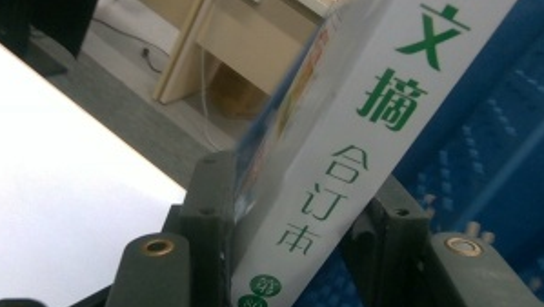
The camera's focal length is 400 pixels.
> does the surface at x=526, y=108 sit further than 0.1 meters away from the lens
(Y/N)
Y
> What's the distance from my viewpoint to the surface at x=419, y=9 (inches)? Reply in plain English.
Relative to the camera, the surface at x=419, y=9 sits at a depth of 2.4 inches.
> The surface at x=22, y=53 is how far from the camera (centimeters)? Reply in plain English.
The depth of the surface at x=22, y=53 is 136.8 centimeters.
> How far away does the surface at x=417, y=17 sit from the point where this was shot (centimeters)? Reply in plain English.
The surface at x=417, y=17 lies at roughly 6.3 centimeters from the camera.
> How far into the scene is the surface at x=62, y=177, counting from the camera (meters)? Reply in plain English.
The z-distance from the camera to the surface at x=62, y=177 is 0.290 meters.
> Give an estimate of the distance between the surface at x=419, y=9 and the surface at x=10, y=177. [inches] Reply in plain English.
Going straight from the surface at x=419, y=9 to the surface at x=10, y=177 covers 11.5 inches.
